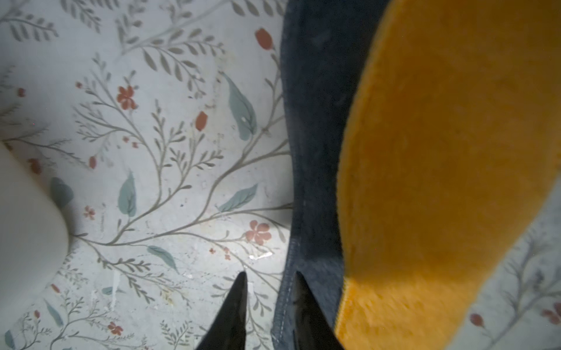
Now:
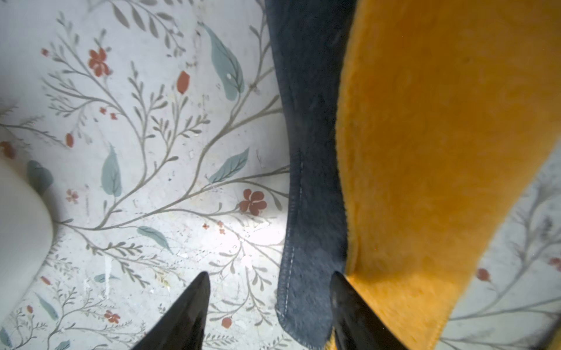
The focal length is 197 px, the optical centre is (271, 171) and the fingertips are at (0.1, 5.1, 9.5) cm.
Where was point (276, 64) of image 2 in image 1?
[286, 113]
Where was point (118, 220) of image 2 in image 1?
[130, 238]
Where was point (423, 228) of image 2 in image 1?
[415, 274]
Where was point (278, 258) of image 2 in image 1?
[278, 286]
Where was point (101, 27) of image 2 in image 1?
[131, 68]
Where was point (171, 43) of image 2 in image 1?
[193, 87]
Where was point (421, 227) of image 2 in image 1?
[412, 273]
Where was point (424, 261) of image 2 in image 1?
[415, 306]
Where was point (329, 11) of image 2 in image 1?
[337, 76]
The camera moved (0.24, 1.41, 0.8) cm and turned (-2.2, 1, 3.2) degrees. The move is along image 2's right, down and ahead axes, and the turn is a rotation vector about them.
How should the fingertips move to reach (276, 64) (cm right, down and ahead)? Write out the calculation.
Same point in image 1: (286, 113)
Lens distortion: small
With the camera's turn undone = (286, 113) rotated by (2.2, -1, -3.2) degrees = (279, 104)
Parallax in y = 104 − 64 = 40 px
Pixels from centre = 104 − 171 = -67 px
Depth = (focal length × move down − pixels from centre × move ahead) ÷ parallax = (197 × 1.41 − (-67) × 0.8) ÷ 40 = (277.77 − (-53.6)) ÷ 40 = 331.37 ÷ 40 = 8.3 cm
Right of the camera ≈ 0.2 cm
Down from the camera ≈ -4.2 cm
Offset = (right, down, depth) − fingertips = (0.2, -4.2, 8.3) − (0.1, 5.1, 9.5) = (0.1, -9.3, -1.2) cm
Would closing now pinch that exact spot? no
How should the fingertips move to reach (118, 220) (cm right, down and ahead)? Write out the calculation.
Same point in image 1: (130, 238)
Lens distortion: small
With the camera's turn undone = (130, 238) rotated by (2.2, -1, -3.2) degrees = (130, 238)
Parallax in y = 238 − 220 = 18 px
Pixels from centre = 238 − 171 = 67 px
Depth = (focal length × move down − pixels from centre × move ahead) ÷ parallax = (197 × 1.41 − 67 × 0.8) ÷ 18 = (277.77 − 53.6) ÷ 18 = 224.17 ÷ 18 = 12.5 cm
Right of the camera ≈ -9.7 cm
Down from the camera ≈ 2.9 cm
Offset = (right, down, depth) − fingertips = (-9.7, 2.9, 12.5) − (0.1, 5.1, 9.5) = (-9.8, -2.2, 3.0) cm
Would closing now pinch that exact spot? no
